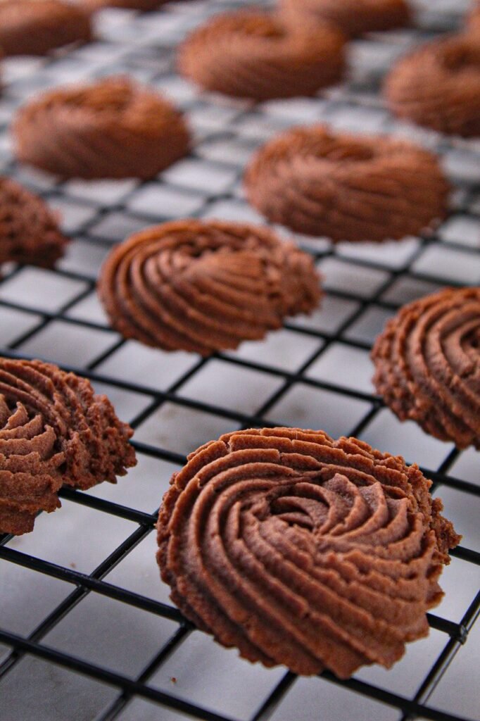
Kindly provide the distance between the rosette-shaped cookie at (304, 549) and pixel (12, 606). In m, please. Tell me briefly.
Best guess: 0.065 meters.
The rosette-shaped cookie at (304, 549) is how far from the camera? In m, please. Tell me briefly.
Roughly 0.269 meters from the viewpoint.
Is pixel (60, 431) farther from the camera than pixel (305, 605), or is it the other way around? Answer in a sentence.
Pixel (60, 431) lies farther out.
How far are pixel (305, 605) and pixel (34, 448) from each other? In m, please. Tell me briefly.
Roughly 0.064 meters.
